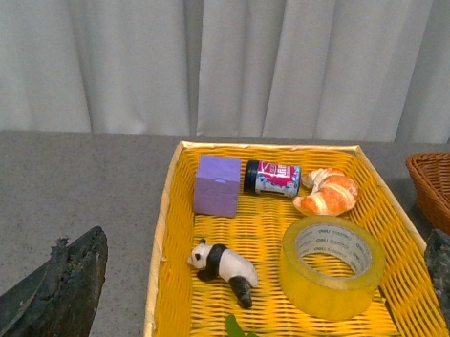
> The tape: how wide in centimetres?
10.0 cm
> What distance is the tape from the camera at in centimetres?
37.7 cm
